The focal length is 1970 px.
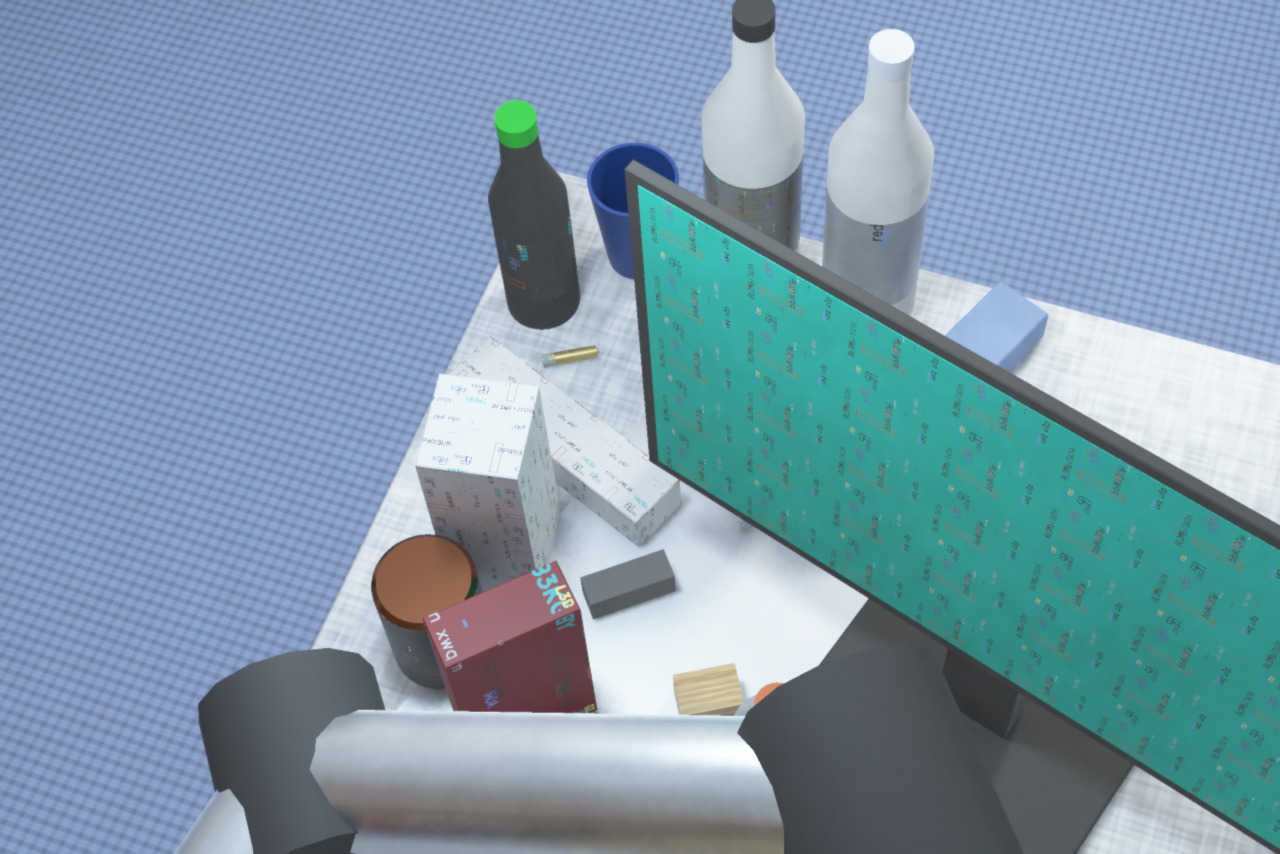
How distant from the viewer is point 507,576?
4.730 ft

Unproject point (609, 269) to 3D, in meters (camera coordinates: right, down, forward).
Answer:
(-0.025, -0.129, 1.614)

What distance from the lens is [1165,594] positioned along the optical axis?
3.522 ft

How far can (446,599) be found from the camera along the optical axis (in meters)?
1.347

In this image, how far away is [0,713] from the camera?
2278 millimetres

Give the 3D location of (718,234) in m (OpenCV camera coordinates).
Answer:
(0.043, -0.106, 1.088)

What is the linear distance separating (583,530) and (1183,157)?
1414 millimetres

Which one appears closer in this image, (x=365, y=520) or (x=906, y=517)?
(x=906, y=517)

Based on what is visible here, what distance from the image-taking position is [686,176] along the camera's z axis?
8.614 ft

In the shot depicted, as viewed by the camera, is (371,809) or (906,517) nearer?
(371,809)

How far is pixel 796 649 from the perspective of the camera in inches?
56.54

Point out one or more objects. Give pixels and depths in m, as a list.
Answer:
- box (490,475): 1.309 m
- bottle (532,225): 1.467 m

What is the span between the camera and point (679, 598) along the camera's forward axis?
1.461 metres

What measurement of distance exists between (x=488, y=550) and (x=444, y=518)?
0.162 ft

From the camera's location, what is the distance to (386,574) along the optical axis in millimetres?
1359

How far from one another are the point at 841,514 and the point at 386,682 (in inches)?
15.18

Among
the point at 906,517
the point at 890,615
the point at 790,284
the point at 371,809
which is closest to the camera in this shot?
the point at 371,809

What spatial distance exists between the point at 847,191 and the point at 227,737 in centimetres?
63.4
